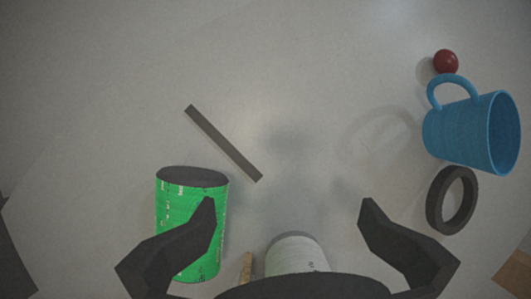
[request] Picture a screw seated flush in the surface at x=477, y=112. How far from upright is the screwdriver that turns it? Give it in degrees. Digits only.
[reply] 86
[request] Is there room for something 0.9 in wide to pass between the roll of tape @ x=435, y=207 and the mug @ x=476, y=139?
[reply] No
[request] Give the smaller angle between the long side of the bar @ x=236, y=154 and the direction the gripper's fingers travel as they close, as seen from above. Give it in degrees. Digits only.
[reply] 44
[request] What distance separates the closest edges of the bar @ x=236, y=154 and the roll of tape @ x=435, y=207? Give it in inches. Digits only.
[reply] 9.1
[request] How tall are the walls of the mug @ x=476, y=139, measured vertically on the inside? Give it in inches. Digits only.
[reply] 4.3
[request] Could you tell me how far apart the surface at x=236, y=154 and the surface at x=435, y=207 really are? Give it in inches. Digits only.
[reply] 10.5
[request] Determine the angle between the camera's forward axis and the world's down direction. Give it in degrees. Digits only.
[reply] 4
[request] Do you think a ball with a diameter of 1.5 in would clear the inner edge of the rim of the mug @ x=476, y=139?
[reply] Yes
